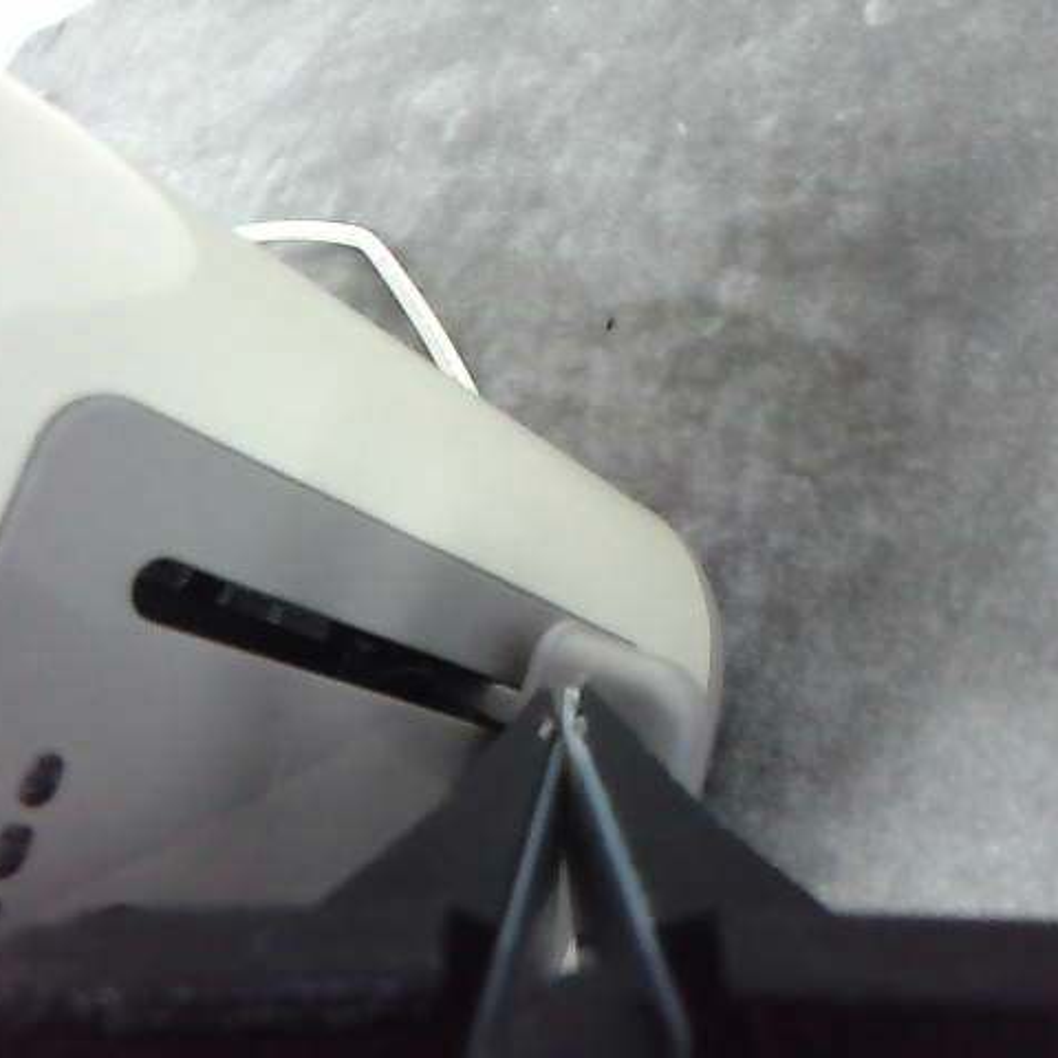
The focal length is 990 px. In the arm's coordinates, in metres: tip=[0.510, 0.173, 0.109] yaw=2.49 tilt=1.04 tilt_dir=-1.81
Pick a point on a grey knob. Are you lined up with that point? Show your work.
Grey knob: pixel (620, 677)
Spot straight below the gripper: (829, 888)
Gap right in the picture ≈ -0.007 m
Gap up in the picture ≈ 0.021 m
Picture right, in the arm's axes = (cos(yaw), sin(yaw)) = (cos(2.49), sin(2.49)) = (-0.795, 0.606)
Picture up, in the arm's axes = (-sin(yaw), cos(yaw)) = (-0.606, -0.795)
Move = gap right · picture right + gap up · picture up = -0.007 · (-0.795, 0.606) + 0.021 · (-0.606, -0.795) = (-0.007, -0.021) m
Target = tip + move = (0.510, 0.173) + (-0.007, -0.021) = (0.503, 0.152) m
Distance to move = √((-0.007)² + (-0.021)²) = 0.022 m
Lined up (within 0.02 m)? 0.022 ≥ 0.02, so no
